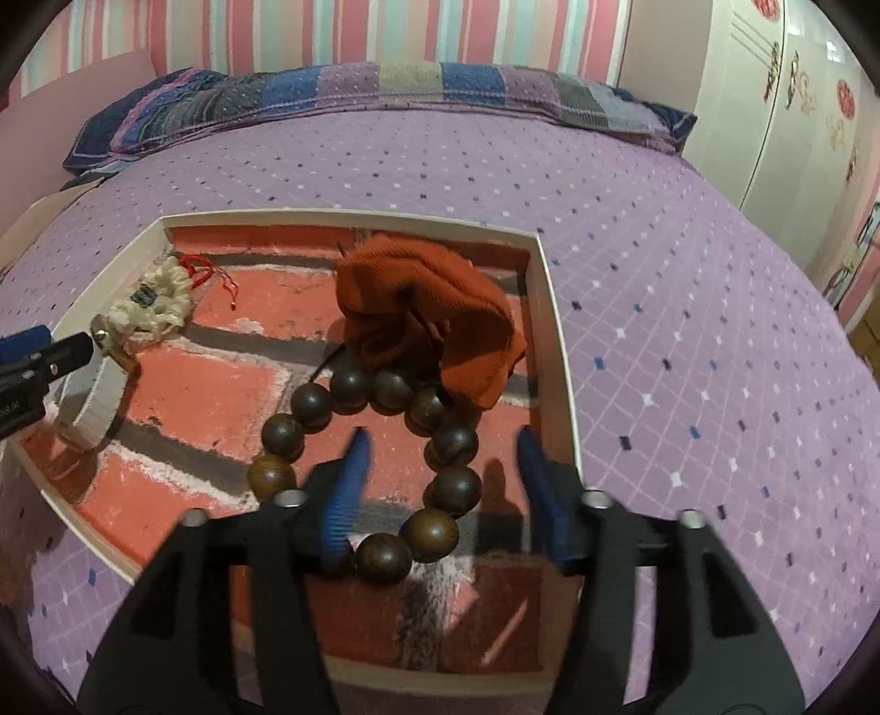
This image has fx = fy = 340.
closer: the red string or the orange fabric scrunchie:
orange fabric scrunchie
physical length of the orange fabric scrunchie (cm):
7.9
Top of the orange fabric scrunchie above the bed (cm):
7.2
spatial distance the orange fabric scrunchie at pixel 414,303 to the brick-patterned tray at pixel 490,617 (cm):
12.2
